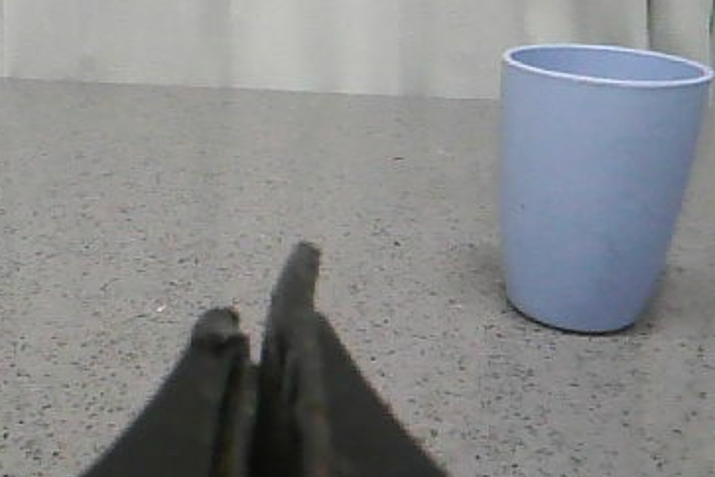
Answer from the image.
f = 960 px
Input: To pick up the blue cup at x=605, y=190, how wide is it across? Tell me briefly.
Output: Just about 0.068m.
Input: Can u tell how long the blue cup at x=605, y=190 is
Tell me briefly.
Output: Probably 0.122m.
